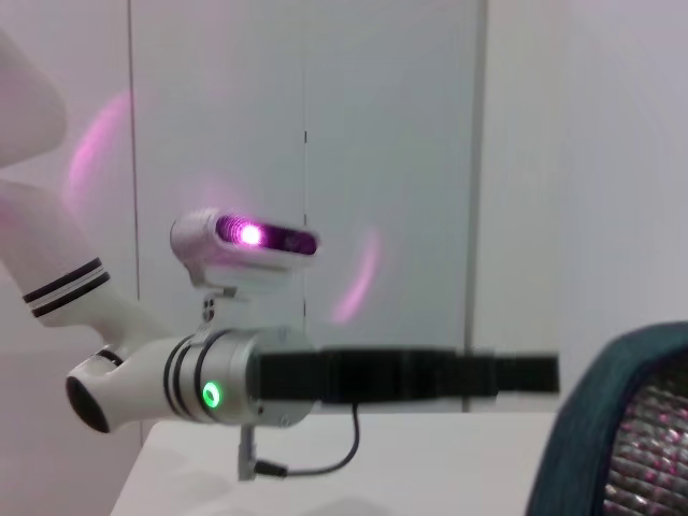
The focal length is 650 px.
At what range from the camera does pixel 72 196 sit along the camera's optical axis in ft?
4.548

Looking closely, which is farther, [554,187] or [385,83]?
[385,83]

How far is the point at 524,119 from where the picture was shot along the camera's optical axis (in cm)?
113.3

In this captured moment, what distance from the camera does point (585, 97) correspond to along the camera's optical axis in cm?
90.9

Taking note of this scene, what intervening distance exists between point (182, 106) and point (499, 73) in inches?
25.51

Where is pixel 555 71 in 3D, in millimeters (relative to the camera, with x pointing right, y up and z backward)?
(312, 289, -1005)

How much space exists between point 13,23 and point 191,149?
43.4cm

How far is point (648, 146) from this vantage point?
2.489 feet

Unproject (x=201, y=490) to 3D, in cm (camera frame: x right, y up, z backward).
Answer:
(-13.7, -21.1, -60.0)

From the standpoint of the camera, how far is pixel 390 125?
1376 mm

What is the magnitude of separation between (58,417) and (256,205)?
65.6 centimetres

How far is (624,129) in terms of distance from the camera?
81.3 cm

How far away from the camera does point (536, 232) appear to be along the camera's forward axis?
1.080 metres

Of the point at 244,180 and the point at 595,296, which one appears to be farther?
the point at 244,180

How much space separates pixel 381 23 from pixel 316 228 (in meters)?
0.445

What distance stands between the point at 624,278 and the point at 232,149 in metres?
0.856

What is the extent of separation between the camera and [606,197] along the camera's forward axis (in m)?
0.855

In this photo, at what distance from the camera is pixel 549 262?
103.3 cm

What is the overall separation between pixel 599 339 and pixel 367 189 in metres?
0.650

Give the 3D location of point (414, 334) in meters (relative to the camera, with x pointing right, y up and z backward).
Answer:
(0.140, -0.166, -1.441)

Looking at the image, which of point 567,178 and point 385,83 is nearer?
point 567,178
